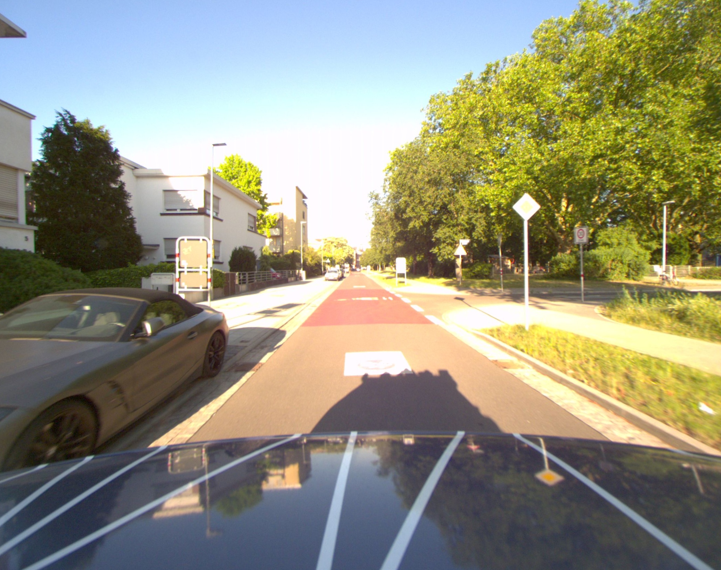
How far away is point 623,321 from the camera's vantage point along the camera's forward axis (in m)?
7.97

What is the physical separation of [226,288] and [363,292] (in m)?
7.32

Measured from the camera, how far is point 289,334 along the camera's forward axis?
841 centimetres

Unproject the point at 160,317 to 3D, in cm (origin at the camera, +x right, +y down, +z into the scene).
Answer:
(-249, 40, 389)

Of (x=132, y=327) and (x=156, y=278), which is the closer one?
(x=132, y=327)

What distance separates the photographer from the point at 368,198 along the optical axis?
28.4 meters

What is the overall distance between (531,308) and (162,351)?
34.9 ft

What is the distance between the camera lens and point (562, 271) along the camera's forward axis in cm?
2614

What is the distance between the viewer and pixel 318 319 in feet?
34.9

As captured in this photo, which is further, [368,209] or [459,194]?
[368,209]

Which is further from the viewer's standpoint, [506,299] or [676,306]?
[506,299]

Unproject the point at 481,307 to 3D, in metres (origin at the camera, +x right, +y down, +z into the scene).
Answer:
(4.29, 0.79, 11.34)

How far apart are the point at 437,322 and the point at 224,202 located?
19.8m

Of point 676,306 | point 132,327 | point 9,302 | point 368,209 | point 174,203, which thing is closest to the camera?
point 132,327

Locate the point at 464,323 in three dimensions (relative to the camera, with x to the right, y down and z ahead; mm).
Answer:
(2831, 1033, 8744)

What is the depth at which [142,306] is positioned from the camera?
3.68 meters

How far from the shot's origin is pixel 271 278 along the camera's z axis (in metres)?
28.2

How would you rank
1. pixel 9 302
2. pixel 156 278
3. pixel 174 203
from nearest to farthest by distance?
pixel 9 302
pixel 156 278
pixel 174 203

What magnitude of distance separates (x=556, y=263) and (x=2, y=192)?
103 ft

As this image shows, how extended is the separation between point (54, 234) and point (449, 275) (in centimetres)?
2704

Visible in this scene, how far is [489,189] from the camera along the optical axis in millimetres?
20204

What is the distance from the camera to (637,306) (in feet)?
28.4

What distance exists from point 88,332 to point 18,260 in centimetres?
613
